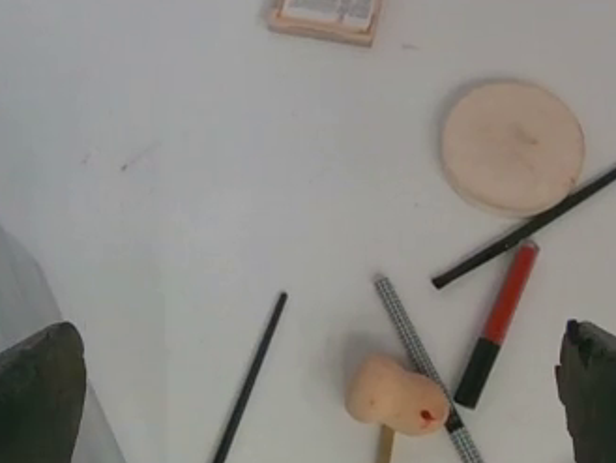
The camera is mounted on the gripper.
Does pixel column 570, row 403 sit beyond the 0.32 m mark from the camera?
No.
